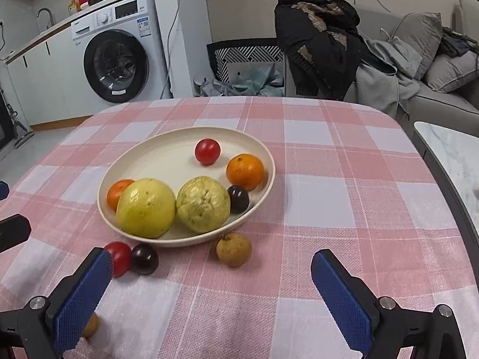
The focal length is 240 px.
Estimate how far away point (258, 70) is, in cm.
156.7
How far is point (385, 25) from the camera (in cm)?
98.8
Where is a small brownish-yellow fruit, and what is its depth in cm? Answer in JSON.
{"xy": [234, 249], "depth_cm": 17.6}
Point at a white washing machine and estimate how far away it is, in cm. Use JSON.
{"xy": [117, 41], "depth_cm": 111.4}
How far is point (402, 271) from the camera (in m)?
0.151
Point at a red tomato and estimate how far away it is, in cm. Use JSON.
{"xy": [208, 149], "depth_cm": 28.6}
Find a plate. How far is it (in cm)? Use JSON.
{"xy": [165, 157], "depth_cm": 32.1}
